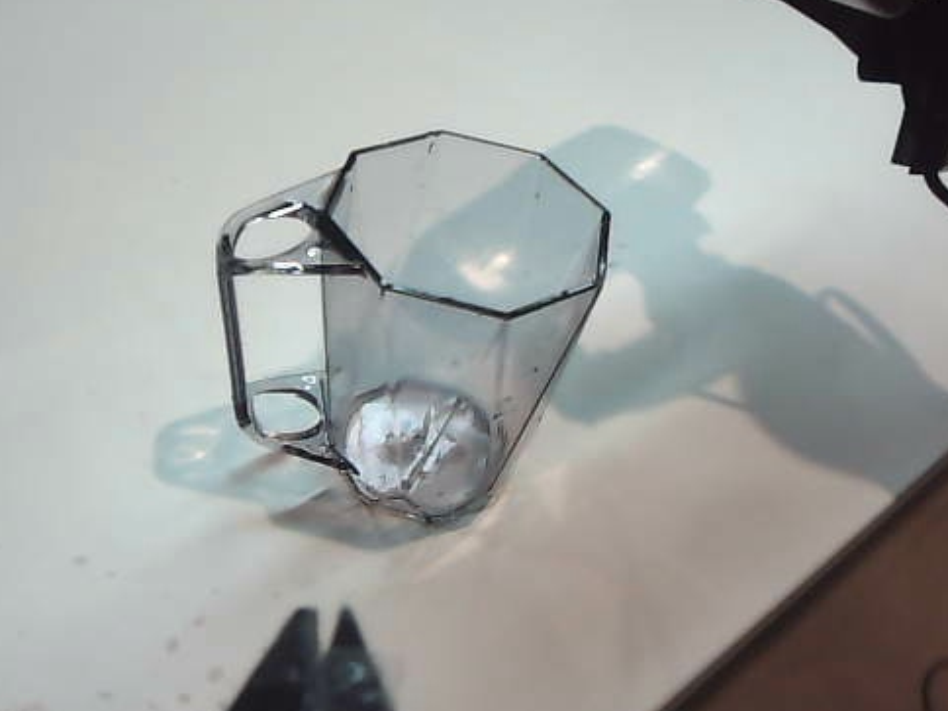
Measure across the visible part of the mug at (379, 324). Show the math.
Physical size: about 11.3 cm
Endpoints: (314, 459), (471, 137)
Apparent size = sqrt((471 - 314)^2 + (459 - 137)^2) = 358 px
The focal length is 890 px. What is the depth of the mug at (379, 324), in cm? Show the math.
Distance = focal length * physical size / apparent size = 890 * 11.3 / 358 = 28.1 cm
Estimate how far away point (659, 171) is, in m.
0.46
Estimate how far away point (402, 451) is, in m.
0.27
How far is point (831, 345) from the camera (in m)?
0.38
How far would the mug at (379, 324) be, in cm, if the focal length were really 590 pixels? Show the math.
Distance = focal length * physical size / apparent size = 590 * 11.3 / 358 = 18.6 cm
